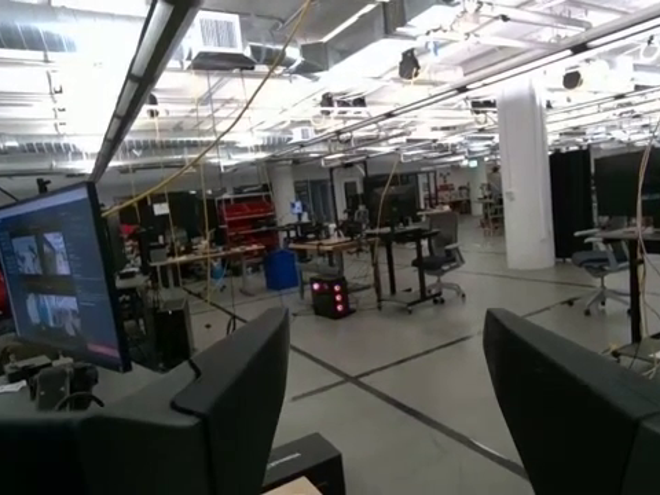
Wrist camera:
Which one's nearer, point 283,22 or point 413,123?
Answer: point 283,22
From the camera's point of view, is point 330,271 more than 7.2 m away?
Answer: no
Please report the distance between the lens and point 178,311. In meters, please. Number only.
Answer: 4.15
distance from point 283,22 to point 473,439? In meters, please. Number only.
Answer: 3.46
